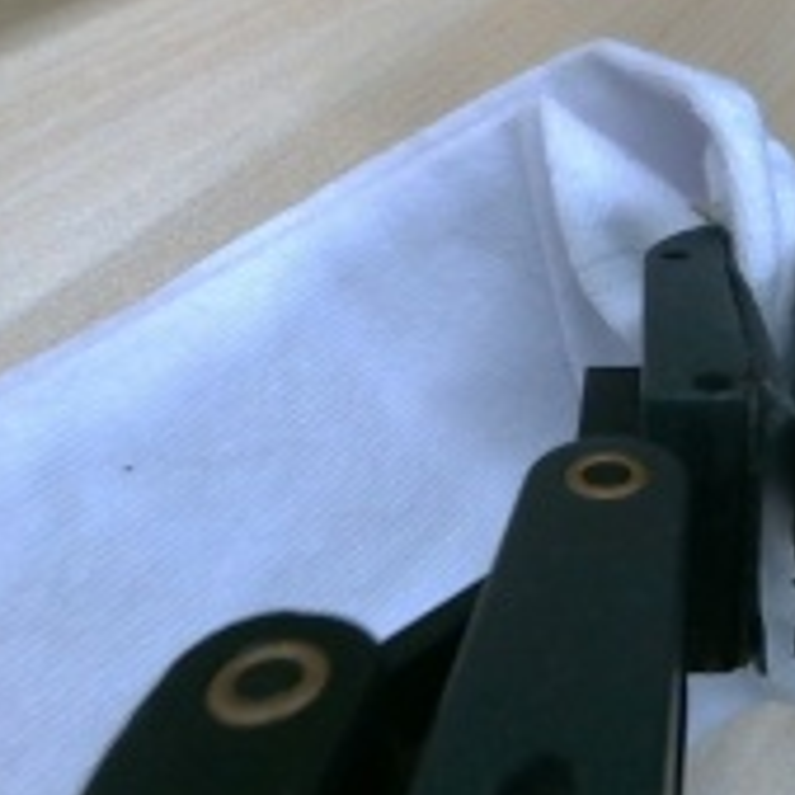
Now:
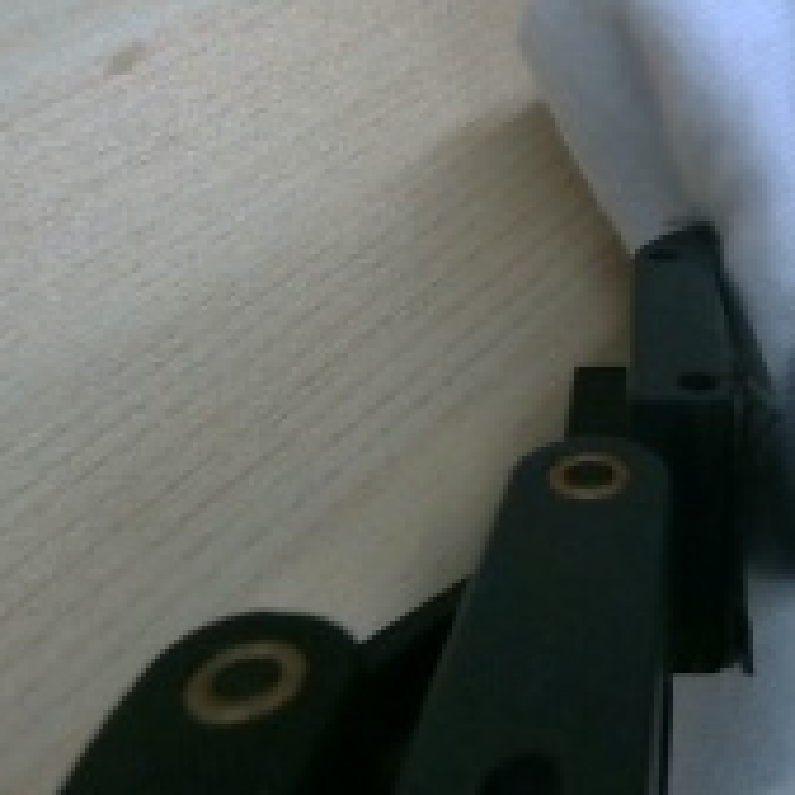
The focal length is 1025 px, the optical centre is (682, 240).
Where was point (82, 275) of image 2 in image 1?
out of view
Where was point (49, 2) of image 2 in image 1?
out of view
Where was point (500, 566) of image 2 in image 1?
on the gripper
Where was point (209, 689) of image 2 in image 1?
on the gripper
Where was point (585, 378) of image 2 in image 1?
on the gripper
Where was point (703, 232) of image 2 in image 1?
on the gripper
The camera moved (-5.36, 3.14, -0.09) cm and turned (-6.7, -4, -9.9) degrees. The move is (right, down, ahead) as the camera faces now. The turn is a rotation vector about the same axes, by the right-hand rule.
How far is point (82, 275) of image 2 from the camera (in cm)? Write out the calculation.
Match in image 1: out of view, so can't triangulate
Depth by eye ≈ 10.2 cm
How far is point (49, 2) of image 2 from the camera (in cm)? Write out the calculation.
Match in image 1: out of view, so can't triangulate
Depth by eye ≈ 10.7 cm
